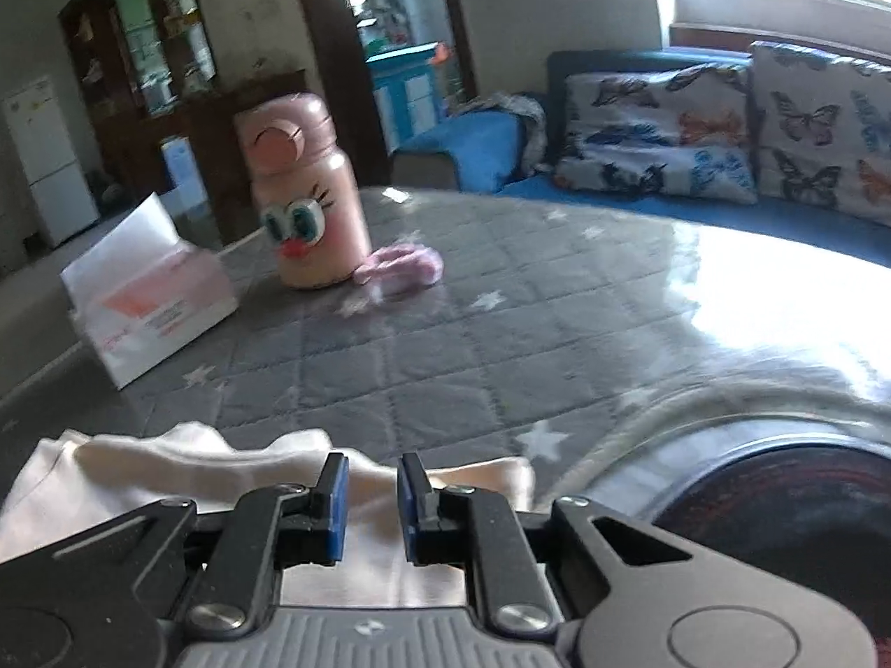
Would you mind estimating how wide the pink bottle at pixel (305, 191) is? Roughly is fine.
8 cm
what depth is the pink bottle at pixel (305, 191) at
Roughly is fine.
38 cm
